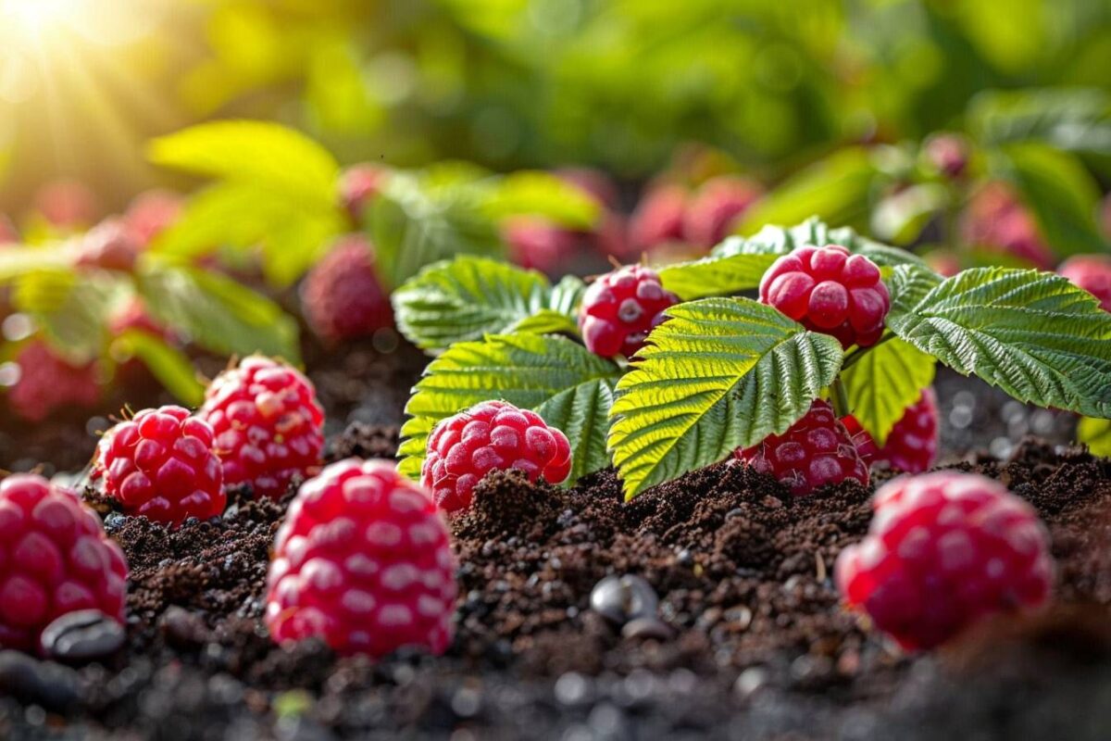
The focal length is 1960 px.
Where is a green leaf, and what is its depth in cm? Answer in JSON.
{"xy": [713, 388], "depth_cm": 24.4}
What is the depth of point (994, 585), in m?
0.200
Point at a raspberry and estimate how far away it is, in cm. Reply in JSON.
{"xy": [945, 558], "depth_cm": 20.0}
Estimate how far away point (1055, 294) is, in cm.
25.0
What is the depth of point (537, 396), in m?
0.269
